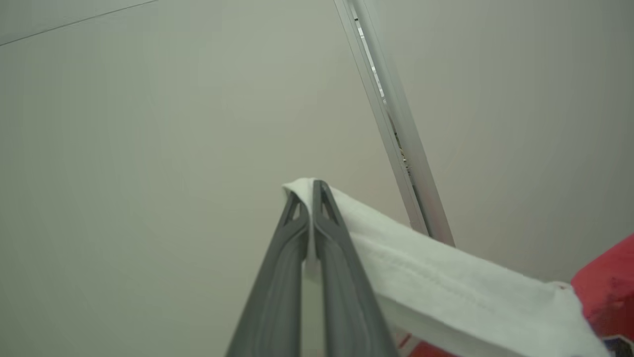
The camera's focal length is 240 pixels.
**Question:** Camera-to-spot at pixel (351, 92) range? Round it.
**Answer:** The depth of the spot at pixel (351, 92) is 49 centimeters.

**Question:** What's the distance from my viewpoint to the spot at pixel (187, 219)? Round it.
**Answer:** Looking through the camera, the spot at pixel (187, 219) is about 45 centimeters away.

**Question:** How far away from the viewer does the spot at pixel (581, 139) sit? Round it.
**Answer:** Looking through the camera, the spot at pixel (581, 139) is about 50 centimeters away.

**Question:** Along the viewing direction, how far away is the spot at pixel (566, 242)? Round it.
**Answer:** The camera sees the spot at pixel (566, 242) at a depth of 49 centimeters.

